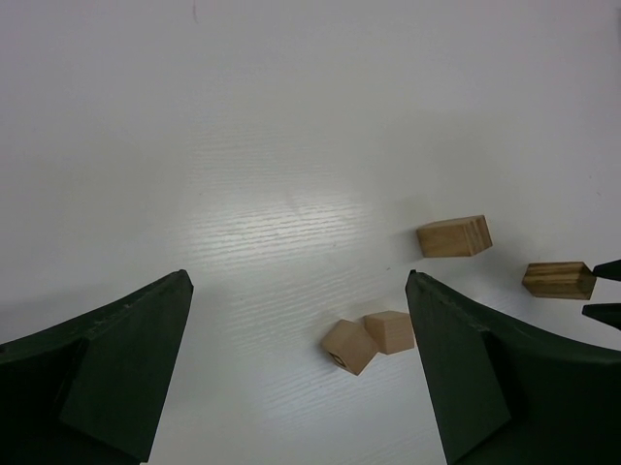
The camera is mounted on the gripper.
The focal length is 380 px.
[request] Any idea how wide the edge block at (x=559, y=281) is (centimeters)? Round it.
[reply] 4 cm
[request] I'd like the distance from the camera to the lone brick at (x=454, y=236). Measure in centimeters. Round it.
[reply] 33 cm
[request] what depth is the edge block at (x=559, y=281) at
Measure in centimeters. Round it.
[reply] 40 cm
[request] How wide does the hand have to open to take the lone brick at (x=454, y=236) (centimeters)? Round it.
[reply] 3 cm
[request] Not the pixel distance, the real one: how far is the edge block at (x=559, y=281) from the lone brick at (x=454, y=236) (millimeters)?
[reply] 163 mm
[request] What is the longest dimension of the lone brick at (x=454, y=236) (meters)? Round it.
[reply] 0.06 m
